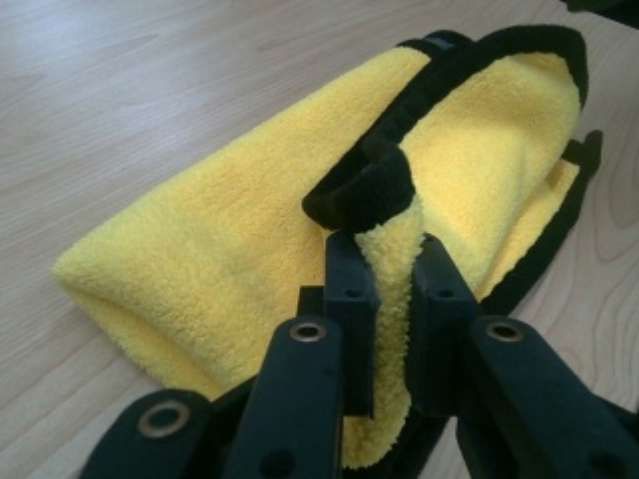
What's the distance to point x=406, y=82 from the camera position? 19.5 cm
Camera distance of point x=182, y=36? 27.2 cm
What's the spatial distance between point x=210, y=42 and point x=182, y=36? 1.8 cm
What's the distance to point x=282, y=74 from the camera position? 25.5 cm
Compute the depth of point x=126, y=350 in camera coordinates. 13.5 cm
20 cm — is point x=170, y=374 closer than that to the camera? yes
